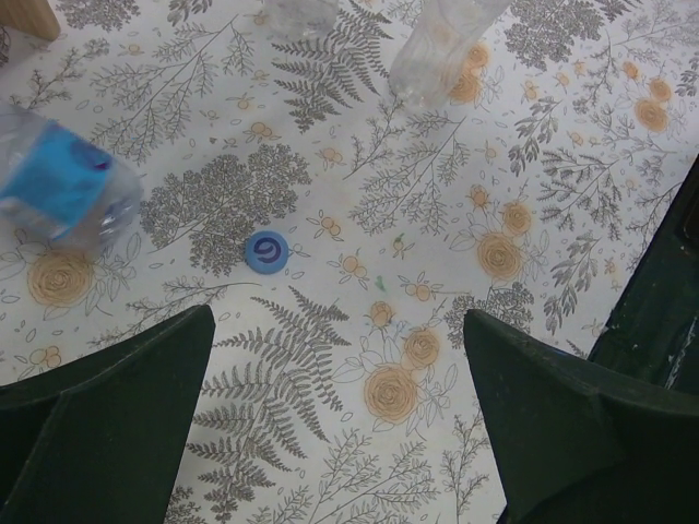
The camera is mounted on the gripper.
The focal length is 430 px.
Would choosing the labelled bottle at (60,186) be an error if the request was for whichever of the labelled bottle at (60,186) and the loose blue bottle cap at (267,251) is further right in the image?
yes
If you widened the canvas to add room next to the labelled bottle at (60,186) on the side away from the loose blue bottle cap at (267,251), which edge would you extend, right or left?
left
